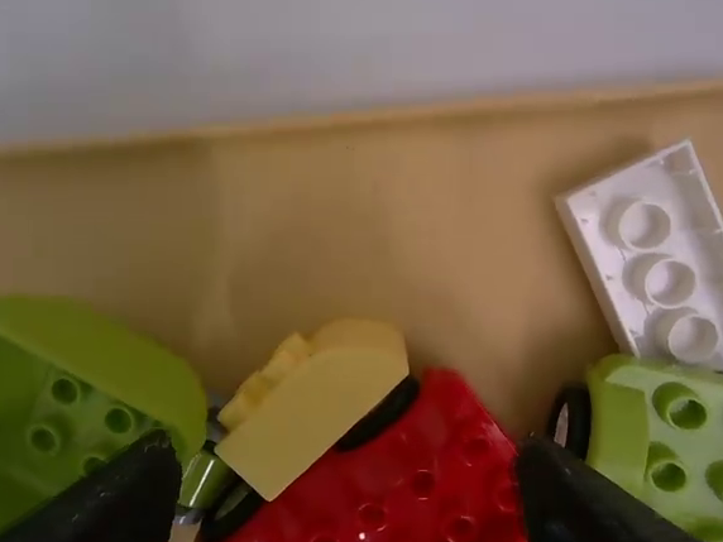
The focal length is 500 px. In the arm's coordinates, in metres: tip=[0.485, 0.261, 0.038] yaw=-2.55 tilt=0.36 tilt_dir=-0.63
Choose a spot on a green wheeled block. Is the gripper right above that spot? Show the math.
Green wheeled block: pixel (673, 441)
Spot straight below the gripper: (356, 414)
Error right in the image ≈ 0.074 m
Error up in the image ≈ -0.006 m
Image right, in the arm's axes = (cos(yaw), sin(yaw)) = (cos(-2.55), sin(-2.55)) = (-0.830, -0.558)
Image up, in the arm's axes = (-sin(yaw), cos(yaw)) = (0.558, -0.830)
Move = error right × image right + error up × image up = 0.074 × (-0.830, -0.558) + (-0.006) × (0.558, -0.830) = (-0.065, -0.036) m
Goal = tip + move = (0.485, 0.261) + (-0.065, -0.036) = (0.420, 0.225) m
Distance to move = √((-0.065)² + (-0.036)²) = 0.074 m
Lined up (within 0.02 m)? 0.074 ≥ 0.02, so no
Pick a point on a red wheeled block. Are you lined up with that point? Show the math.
Red wheeled block: pixel (401, 509)
Spot straight below the gripper: (356, 414)
Error right in the image ≈ 0.011 m
Error up in the image ≈ -0.027 m
Image right, in the arm's axes = (cos(yaw), sin(yaw)) = (cos(-2.55), sin(-2.55)) = (-0.830, -0.558)
Image up, in the arm's axes = (-sin(yaw), cos(yaw)) = (0.558, -0.830)
Move = error right × image right + error up × image up = 0.011 × (-0.830, -0.558) + (-0.027) × (0.558, -0.830) = (-0.024, 0.016) m
Goal = tip + move = (0.485, 0.261) + (-0.024, 0.016) = (0.461, 0.277) m
Distance to move = √((-0.024)² + 0.016²) = 0.029 m
Lined up (within 0.02 m)? 0.029 ≥ 0.02, so no
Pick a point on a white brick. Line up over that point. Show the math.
White brick: pixel (660, 257)
Spot straight below the gripper: (356, 414)
Error right in the image ≈ 0.074 m
Error up in the image ≈ 0.036 m
Image right, in the arm's axes = (cos(yaw), sin(yaw)) = (cos(-2.55), sin(-2.55)) = (-0.830, -0.558)
Image up, in the arm's axes = (-sin(yaw), cos(yaw)) = (0.558, -0.830)
Move = error right × image right + error up × image up = 0.074 × (-0.830, -0.558) + 0.036 × (0.558, -0.830) = (-0.041, -0.071) m
Goal = tip + move = (0.485, 0.261) + (-0.041, -0.071) = (0.444, 0.190) m
Distance to move = √((-0.041)² + (-0.071)²) = 0.082 m
Lined up to begin with (within 0.02 m)? 0.082 ≥ 0.02, so no
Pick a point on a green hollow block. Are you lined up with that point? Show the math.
Green hollow block: pixel (80, 403)
Spot straight below the gripper: (356, 414)
Error right in the image ≈ -0.067 m
Error up in the image ≈ 0.001 m
Image right, in the arm's axes = (cos(yaw), sin(yaw)) = (cos(-2.55), sin(-2.55)) = (-0.830, -0.558)
Image up, in the arm's axes = (-sin(yaw), cos(yaw)) = (0.558, -0.830)
Move = error right × image right + error up × image up = -0.067 × (-0.830, -0.558) + 0.001 × (0.558, -0.830) = (0.056, 0.037) m
Goal = tip + move = (0.485, 0.261) + (0.056, 0.037) = (0.541, 0.298) m
Distance to move = √(0.056² + 0.037²) = 0.067 m
Lined up (within 0.02 m)? 0.067 ≥ 0.02, so no
